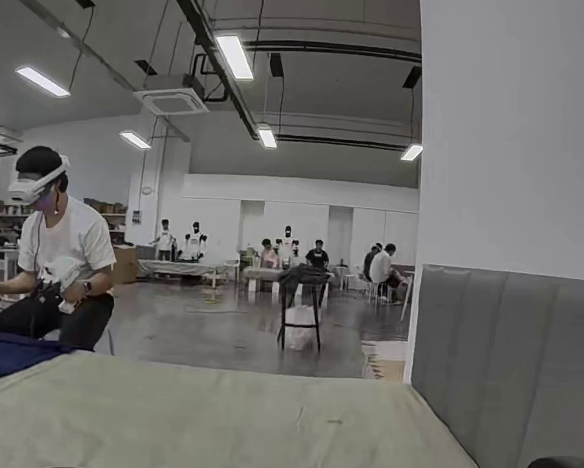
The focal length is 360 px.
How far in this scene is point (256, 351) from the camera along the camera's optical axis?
10.296 ft

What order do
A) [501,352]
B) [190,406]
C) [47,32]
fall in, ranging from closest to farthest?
1. [501,352]
2. [190,406]
3. [47,32]

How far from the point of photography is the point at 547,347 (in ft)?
1.398

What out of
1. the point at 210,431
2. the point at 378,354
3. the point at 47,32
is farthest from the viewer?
the point at 47,32

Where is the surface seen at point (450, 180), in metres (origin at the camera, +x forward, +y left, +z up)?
(1.187, -0.546, 0.199)

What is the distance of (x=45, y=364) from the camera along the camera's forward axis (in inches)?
35.95

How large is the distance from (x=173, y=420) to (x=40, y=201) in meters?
1.102

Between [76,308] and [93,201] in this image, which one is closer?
[76,308]

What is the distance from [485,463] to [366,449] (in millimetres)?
242

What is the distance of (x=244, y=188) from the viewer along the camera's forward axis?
8.271m

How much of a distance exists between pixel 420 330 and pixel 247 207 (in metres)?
7.362

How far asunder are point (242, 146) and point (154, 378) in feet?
26.455

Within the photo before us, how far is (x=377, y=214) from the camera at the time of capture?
26.520 ft

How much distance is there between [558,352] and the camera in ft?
1.313

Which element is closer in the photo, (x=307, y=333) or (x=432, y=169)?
(x=432, y=169)

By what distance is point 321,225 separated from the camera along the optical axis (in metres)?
8.141

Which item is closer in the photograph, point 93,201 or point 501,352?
point 501,352

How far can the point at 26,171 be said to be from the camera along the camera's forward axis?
1225 millimetres

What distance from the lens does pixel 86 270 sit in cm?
144.1

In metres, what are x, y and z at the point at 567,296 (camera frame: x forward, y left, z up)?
(0.409, -0.386, -0.075)

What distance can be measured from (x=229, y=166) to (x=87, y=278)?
7.333 meters

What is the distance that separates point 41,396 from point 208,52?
5.083 metres

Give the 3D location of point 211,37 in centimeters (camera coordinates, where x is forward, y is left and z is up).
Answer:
(444.6, 108.9, 266.5)
